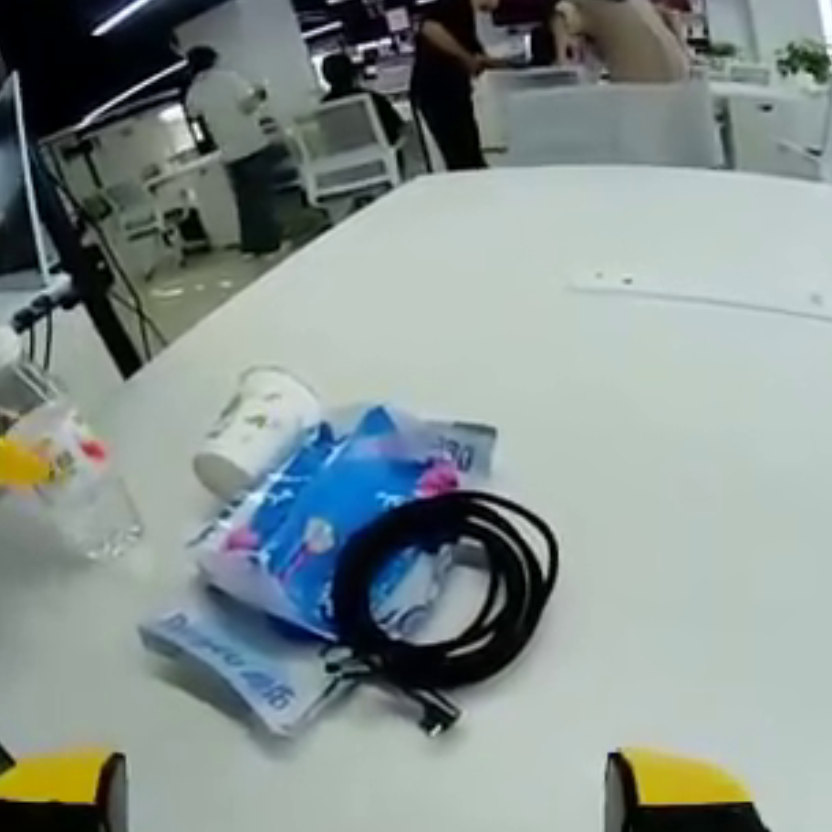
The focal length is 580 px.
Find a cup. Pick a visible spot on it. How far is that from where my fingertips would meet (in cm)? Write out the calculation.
Where the fingertips would meet: at (397, 737), depth ≈ 12.8 cm
Cup: at (272, 409), depth ≈ 37.3 cm
Forward = object depth - fingertip depth = 37.3 - 12.8 = 24.5 cm
Right of the fingertips ≈ -6.2 cm
Down from the fingertips ≈ -11.5 cm
Distance = √(forward² + right² + down²) = √(24.5² + (-6.2)² + (-11.5)²) = 27.8 cm
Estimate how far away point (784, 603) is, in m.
0.220
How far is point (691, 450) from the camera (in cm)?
31.4
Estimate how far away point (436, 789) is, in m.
0.217
